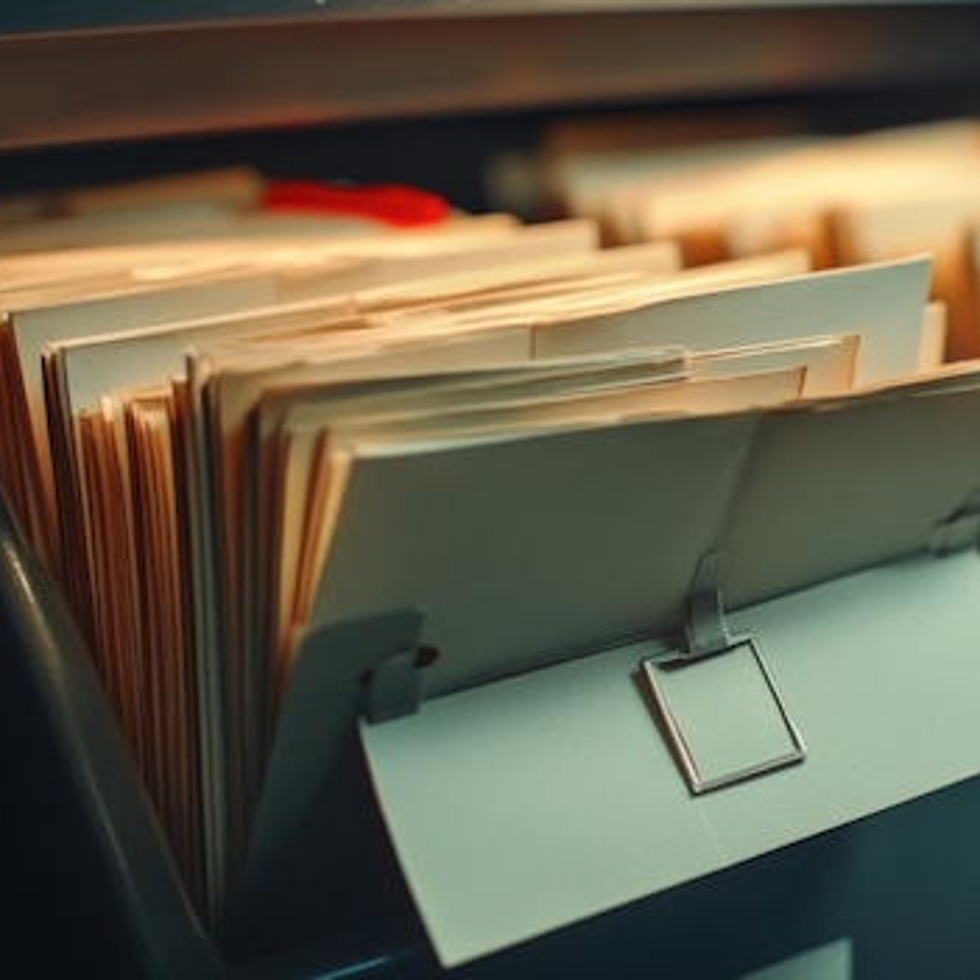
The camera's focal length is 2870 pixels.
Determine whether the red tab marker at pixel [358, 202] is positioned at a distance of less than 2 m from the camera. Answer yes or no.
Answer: Yes
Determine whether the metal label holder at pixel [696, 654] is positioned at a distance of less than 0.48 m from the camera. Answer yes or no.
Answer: No
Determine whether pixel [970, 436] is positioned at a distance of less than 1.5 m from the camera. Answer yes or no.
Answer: Yes
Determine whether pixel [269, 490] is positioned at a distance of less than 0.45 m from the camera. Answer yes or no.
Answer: No
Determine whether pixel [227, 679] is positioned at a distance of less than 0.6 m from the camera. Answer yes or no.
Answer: No
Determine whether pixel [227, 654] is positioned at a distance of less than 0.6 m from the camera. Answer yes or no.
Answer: No
